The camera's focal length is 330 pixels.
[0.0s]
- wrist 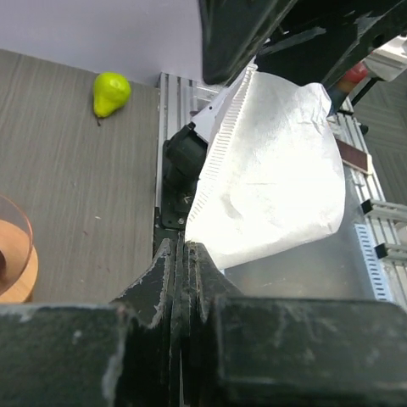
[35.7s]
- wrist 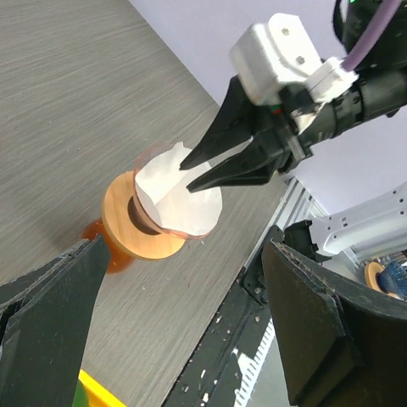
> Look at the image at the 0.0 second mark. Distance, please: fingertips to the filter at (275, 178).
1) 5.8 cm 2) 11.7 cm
1)
